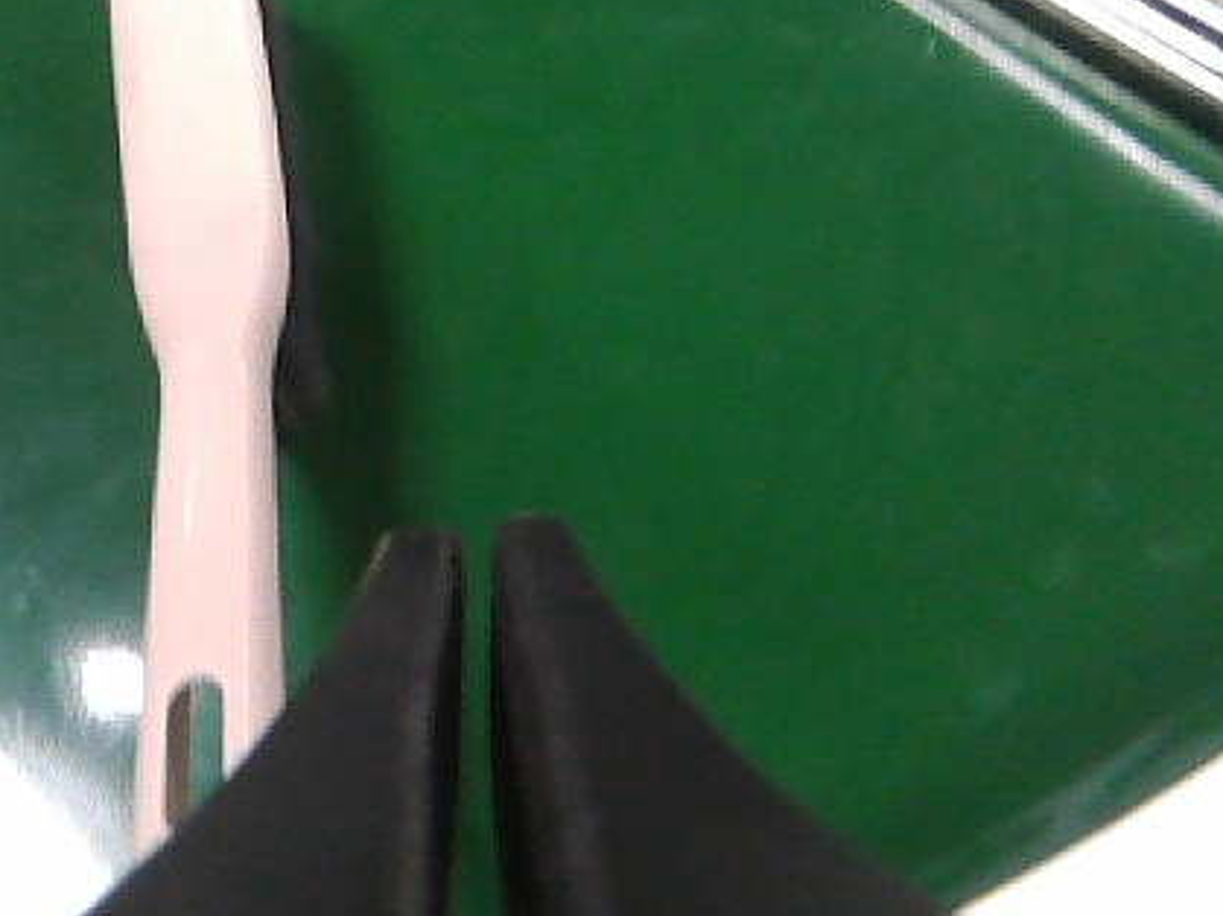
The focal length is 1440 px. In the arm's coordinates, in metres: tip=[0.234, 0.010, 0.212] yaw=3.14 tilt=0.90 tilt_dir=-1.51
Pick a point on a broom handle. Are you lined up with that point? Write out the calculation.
Broom handle: pixel (214, 581)
Going straight down, the gripper lands at: (464, 628)
Error right in the picture: about -0.053 m
Error up in the picture: about 0.048 m
Picture right, in the arm's axes = (cos(yaw), sin(yaw)) = (cos(3.14), sin(3.14)) = (-1.000, 0.002)
Picture up, in the arm's axes = (-sin(yaw), cos(yaw)) = (-0.002, -1.000)
Move = error right * picture right + error up * picture up = -0.053 * (-1.000, 0.002) + 0.048 * (-0.002, -1.000) = (0.053, -0.048) m
Target = tip + move = (0.234, 0.010) + (0.053, -0.048) = (0.287, -0.038) m
Length of the move = sqrt(0.053^2 + (-0.048)^2) = 0.072 m
Lined up (within 0.02 m)? 0.072 >= 0.02, so no
